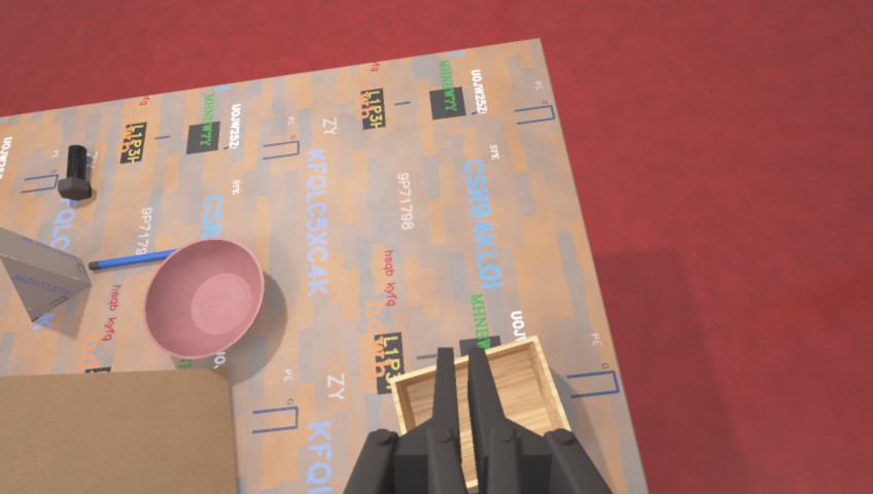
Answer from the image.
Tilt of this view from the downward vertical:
21°
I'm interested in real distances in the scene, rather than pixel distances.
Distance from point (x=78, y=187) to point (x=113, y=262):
11.5 centimeters
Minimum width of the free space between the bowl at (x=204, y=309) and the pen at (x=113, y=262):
2.4 centimeters
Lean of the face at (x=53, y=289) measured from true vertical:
0°
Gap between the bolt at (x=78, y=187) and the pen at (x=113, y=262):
9.6 centimeters
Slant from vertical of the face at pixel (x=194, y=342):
43°
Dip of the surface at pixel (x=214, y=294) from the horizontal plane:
0°
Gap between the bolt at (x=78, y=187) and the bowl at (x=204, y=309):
18.2 centimeters
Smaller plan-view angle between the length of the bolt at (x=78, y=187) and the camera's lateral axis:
77°
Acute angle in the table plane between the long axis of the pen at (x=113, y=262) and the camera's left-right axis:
7°
